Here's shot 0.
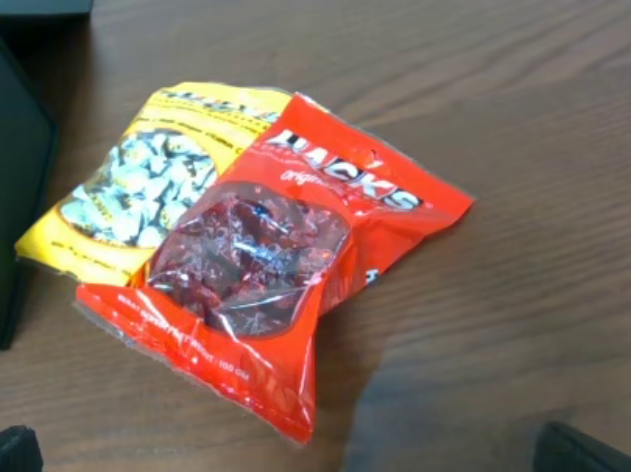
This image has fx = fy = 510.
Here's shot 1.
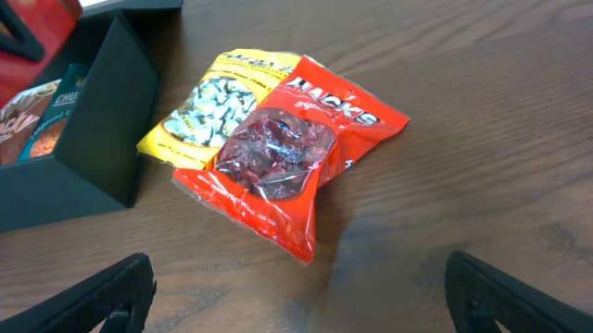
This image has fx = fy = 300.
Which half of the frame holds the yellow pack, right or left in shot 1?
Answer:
left
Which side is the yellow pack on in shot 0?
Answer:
left
